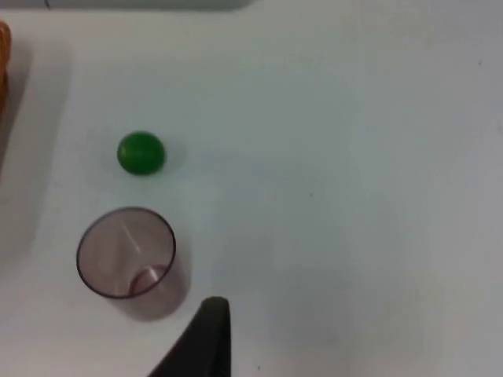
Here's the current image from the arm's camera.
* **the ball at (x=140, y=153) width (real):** 46 mm
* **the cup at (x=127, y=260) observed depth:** 408 mm
